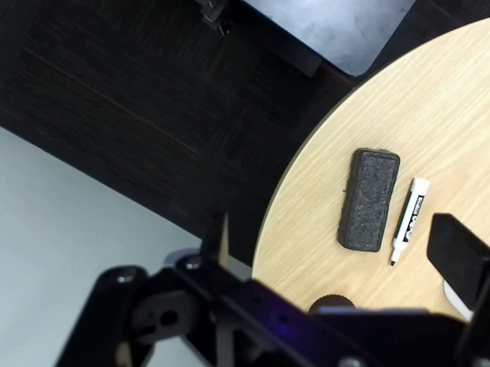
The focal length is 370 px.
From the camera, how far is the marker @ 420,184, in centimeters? I'd estimate 46.0 cm.
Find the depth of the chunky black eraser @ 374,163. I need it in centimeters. About 43.9 cm from the camera.
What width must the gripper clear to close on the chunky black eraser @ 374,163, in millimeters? About 52 mm, judging by the image.
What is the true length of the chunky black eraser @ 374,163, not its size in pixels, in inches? 4.9 in or so.
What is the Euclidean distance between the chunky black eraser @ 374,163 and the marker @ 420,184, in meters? That's roughly 0.070 m.
